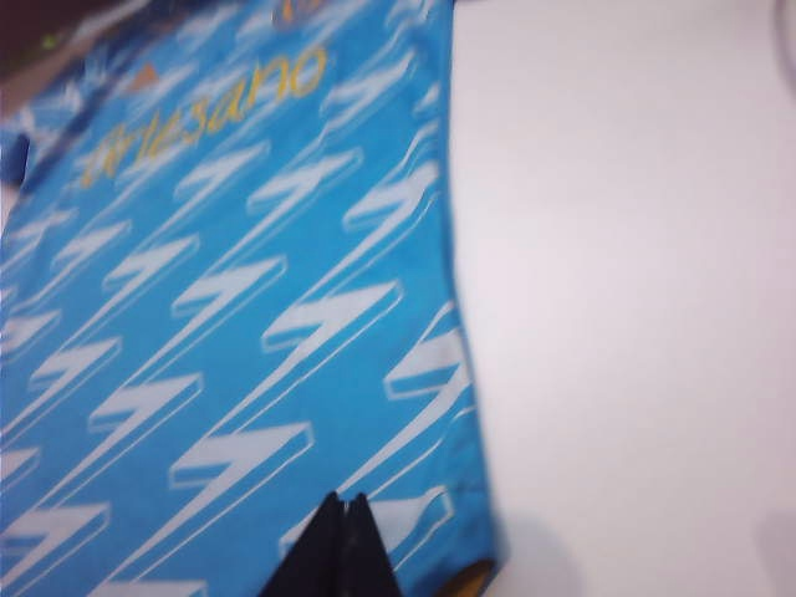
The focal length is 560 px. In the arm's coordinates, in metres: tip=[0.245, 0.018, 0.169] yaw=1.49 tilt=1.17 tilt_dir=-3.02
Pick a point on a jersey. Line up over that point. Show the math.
Jersey: pixel (224, 311)
Spot straight below the gripper: below the picture
Error right in the picture ≈ -0.191 m
Error up in the picture ≈ 0.167 m
Picture right, in the arm's axes = (cos(yaw), sin(yaw)) = (cos(1.49), sin(1.49)) = (0.081, 0.997)
Picture up, in the arm's axes = (-sin(yaw), cos(yaw)) = (-0.997, 0.081)
Move = error right × picture right + error up × picture up = -0.191 × (0.081, 0.997) + 0.167 × (-0.997, 0.081) = (-0.182, -0.177) m
New position = tip + move = (0.245, 0.018) + (-0.182, -0.177) = (0.063, -0.159) m
Distance to move = √((-0.182)² + (-0.177)²) = 0.254 m
Lined up before moving (within 0.02 m)? 0.254 ≥ 0.02, so no
